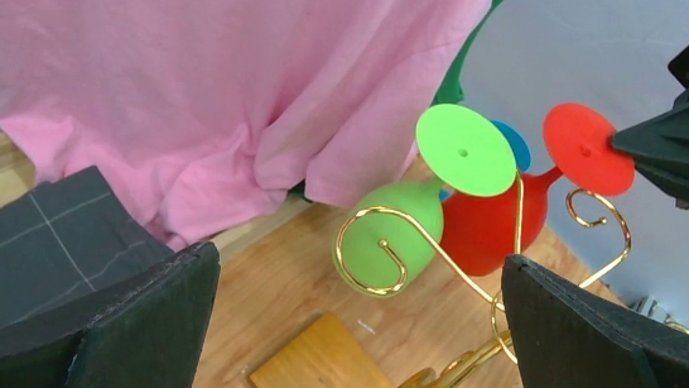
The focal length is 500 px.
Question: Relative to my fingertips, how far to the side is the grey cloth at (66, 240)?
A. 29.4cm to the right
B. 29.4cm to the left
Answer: B.

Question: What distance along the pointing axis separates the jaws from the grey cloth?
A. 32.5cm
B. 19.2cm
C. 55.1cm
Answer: B.

